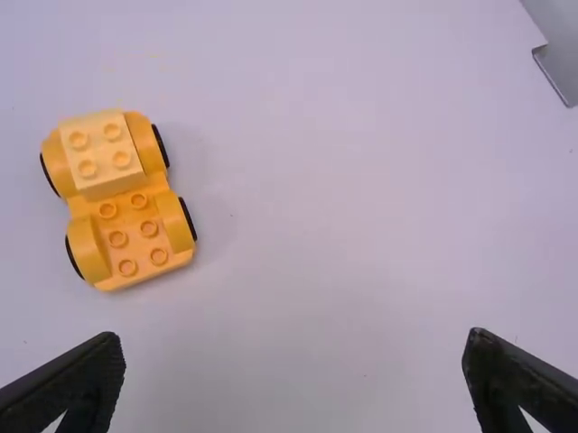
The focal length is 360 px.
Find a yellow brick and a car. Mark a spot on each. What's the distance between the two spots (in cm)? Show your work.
Yellow brick: at (97, 142), depth ≈ 17.4 cm
Car: at (131, 234), depth ≈ 18.3 cm
Offset in the image plane ≈ 4.8 cm
Depth offset = 18.3 - 17.4 = 0.9 cm
Distance = √(offset in the image plane² + depth offset²) = √(4.8² + 0.9²) = 4.9 cm
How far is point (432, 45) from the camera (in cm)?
29.9
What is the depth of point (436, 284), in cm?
23.7
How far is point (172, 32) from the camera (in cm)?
24.7
